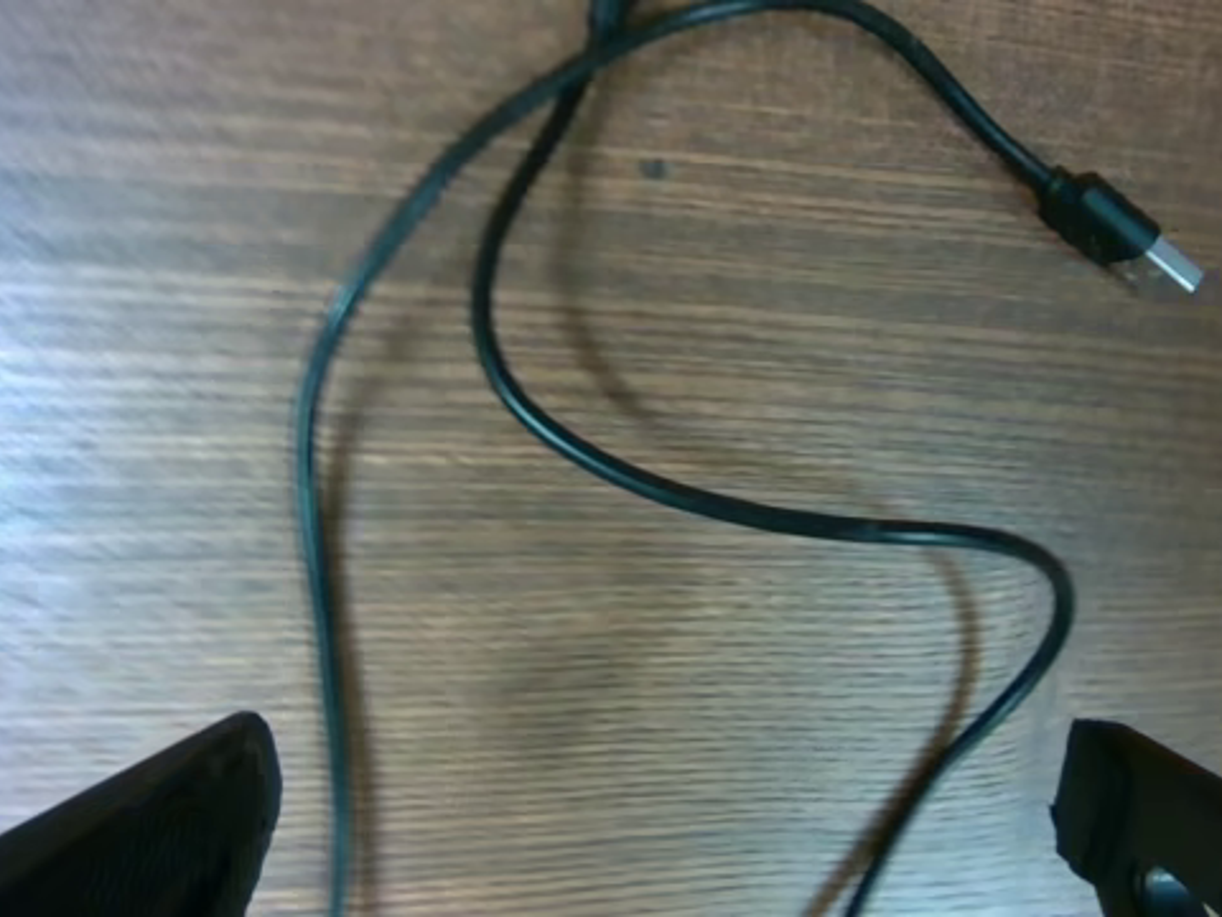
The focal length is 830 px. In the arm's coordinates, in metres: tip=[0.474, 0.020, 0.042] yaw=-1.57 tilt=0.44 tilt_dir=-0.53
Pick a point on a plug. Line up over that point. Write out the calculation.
Plug: at (1088, 212)
Where the gripper would land: (614, 643)
Gap right in the image ≈ 0.085 m
Gap up in the image ≈ 0.076 m
Image right, in the arm's axes = (cos(yaw), sin(yaw)) = (cos(-1.57), sin(-1.57)) = (0.001, -1.000)
Image up, in the arm's axes = (-sin(yaw), cos(yaw)) = (1.000, 0.001)
Move = gap right * image right + gap up * image up = 0.085 * (0.001, -1.000) + 0.076 * (1.000, 0.001) = (0.076, -0.085) m
New position = tip + move = (0.474, 0.020) + (0.076, -0.085) = (0.550, -0.065) m
Distance to move = sqrt(0.076^2 + (-0.085)^2) = 0.114 m
Lined up already (within 0.02 m)? 0.114 >= 0.02, so no
